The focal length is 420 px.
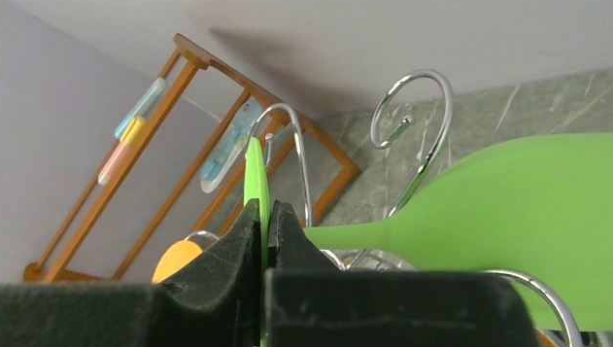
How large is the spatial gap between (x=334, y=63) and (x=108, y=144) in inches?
18.89

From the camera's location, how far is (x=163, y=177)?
882mm

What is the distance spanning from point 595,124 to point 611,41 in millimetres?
87

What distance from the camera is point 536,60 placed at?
0.494m

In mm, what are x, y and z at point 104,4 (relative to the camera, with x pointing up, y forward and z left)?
(264, 632, 317)

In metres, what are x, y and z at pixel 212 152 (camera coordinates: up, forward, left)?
(0.035, 0.684, 0.155)

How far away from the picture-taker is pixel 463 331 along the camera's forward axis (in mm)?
33

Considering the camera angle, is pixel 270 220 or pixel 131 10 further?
pixel 131 10

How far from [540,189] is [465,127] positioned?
44.7cm

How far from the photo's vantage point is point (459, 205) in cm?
15.2

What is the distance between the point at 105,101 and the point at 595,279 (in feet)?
2.762

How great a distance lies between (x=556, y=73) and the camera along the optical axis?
504 mm

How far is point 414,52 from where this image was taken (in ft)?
1.784

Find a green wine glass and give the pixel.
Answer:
(549, 216)

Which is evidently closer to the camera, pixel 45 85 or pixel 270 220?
pixel 270 220

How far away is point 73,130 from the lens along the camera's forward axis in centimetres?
76.4

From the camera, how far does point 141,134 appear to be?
1.899ft

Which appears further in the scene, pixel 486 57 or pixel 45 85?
pixel 45 85
